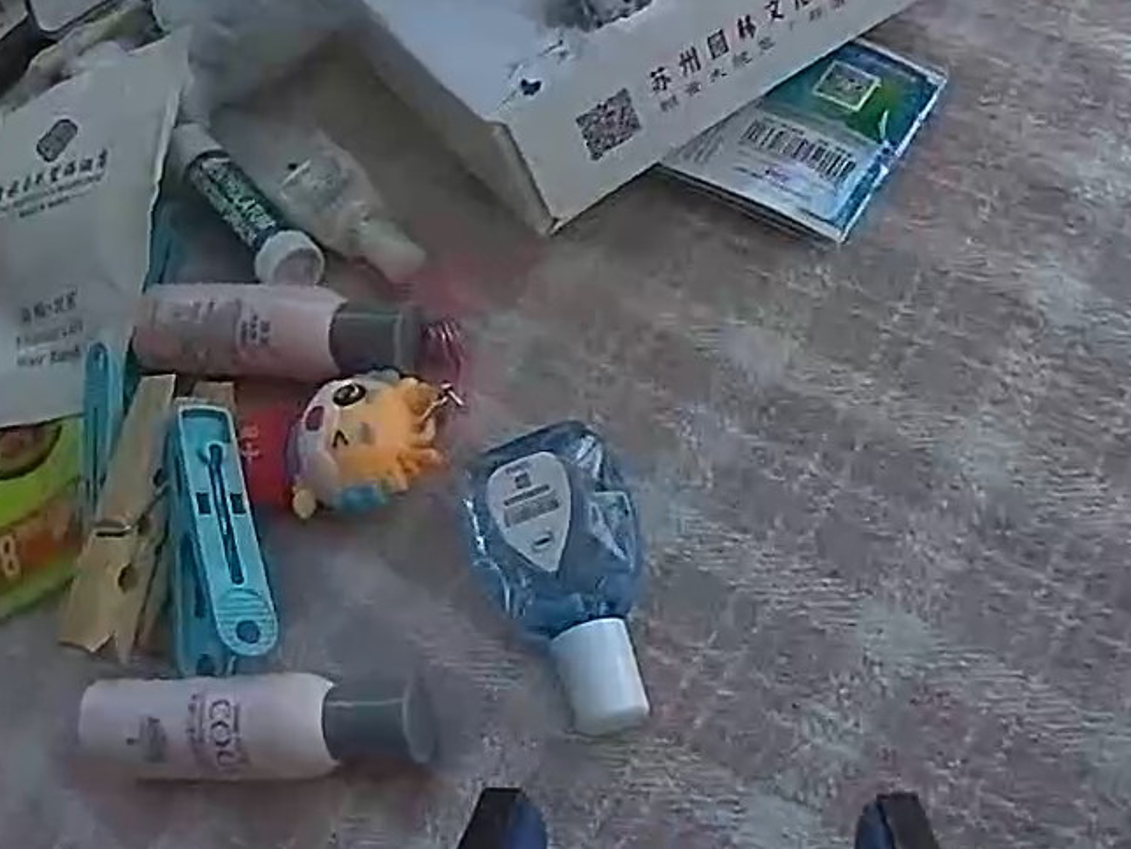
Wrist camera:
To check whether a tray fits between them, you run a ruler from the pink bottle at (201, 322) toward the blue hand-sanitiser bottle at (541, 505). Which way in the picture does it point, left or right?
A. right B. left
A. right

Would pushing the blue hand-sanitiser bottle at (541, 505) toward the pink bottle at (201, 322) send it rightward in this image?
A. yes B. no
B. no

